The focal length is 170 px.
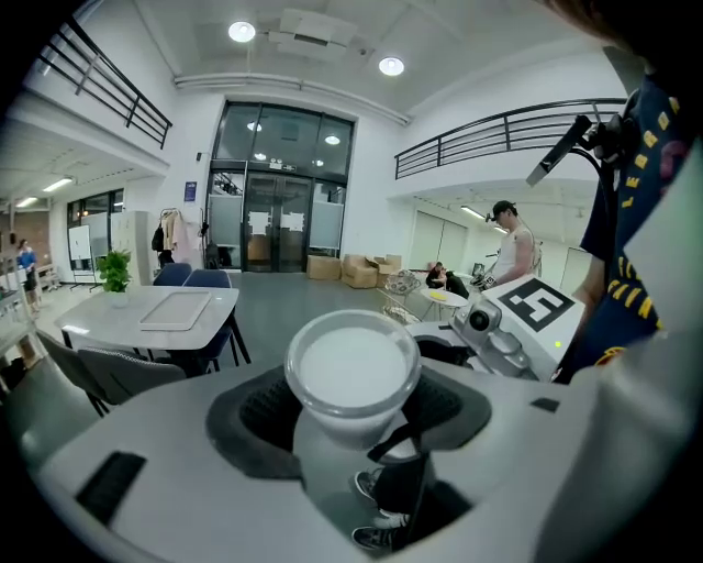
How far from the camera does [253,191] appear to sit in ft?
11.15

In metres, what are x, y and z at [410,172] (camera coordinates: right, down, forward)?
(1.554, -2.785, 3.843)

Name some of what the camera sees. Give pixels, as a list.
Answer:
- cup (352, 368)
- dish (177, 311)

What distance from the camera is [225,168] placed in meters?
2.93

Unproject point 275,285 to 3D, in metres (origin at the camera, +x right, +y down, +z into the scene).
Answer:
(-1.601, 0.175, 3.295)

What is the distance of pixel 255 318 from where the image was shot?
2.06 metres

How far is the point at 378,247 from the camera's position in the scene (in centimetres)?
482.6

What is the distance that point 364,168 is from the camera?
13.186 ft

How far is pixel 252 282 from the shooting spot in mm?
3289

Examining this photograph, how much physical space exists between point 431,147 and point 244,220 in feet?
15.54

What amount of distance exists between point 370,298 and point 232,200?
393.3 cm

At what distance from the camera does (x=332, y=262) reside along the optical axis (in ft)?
13.46

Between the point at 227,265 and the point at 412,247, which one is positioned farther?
the point at 412,247

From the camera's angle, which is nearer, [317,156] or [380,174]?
[317,156]

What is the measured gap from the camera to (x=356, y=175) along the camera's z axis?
13.159ft

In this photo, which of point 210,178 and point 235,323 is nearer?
point 235,323

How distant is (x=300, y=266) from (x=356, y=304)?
2166 millimetres

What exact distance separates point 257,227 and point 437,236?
6024 millimetres
